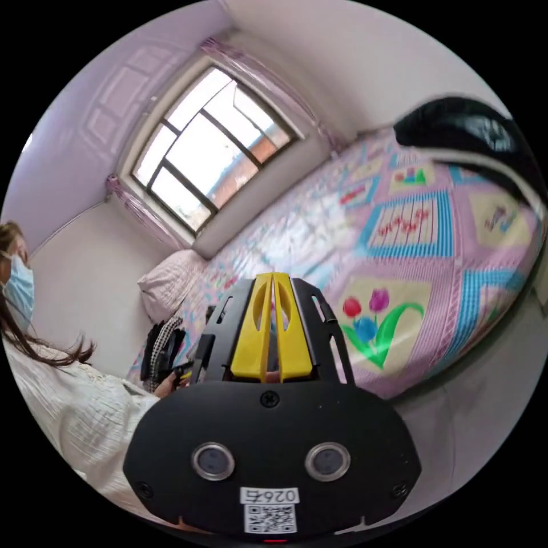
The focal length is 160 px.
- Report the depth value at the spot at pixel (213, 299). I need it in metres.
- 1.123 m
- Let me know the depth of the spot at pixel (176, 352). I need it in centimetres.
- 92.5 cm
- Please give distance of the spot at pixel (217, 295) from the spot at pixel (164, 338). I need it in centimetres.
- 48.1 cm
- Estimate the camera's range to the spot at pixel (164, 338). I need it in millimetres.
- 888 mm
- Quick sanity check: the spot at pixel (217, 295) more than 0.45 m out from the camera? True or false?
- true
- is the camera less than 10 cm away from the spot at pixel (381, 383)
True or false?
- false
